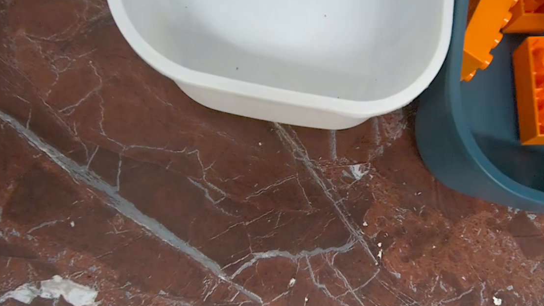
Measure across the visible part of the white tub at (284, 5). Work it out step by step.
Actual span ≈ 15.7 cm
Edge pixels: (112, 15), (452, 15)
Span in the image = 452 − 112 = 340 px
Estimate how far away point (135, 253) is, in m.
0.195
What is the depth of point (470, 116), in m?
0.228
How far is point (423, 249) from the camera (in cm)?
21.8
